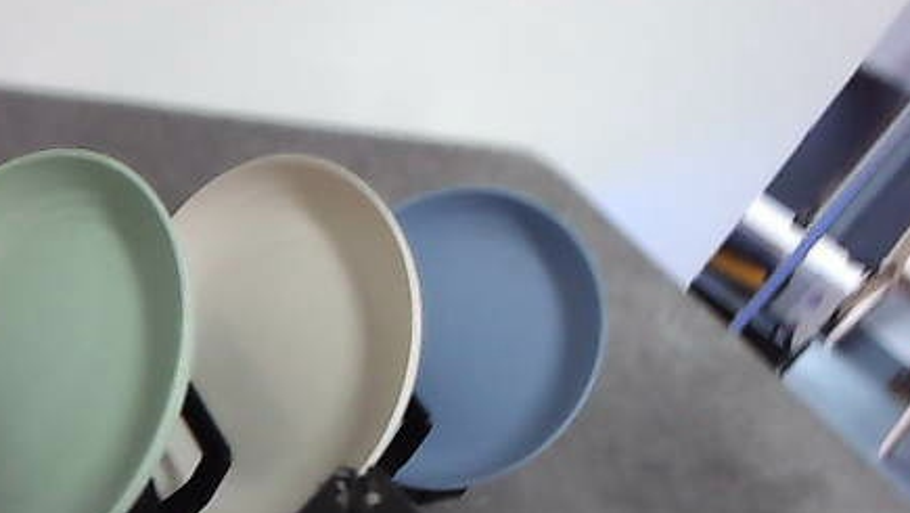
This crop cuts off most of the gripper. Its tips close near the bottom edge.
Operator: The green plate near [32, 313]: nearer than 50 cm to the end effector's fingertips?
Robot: yes
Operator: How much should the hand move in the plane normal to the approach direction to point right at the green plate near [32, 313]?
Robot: left by 15.1 cm; down by 8.5 cm
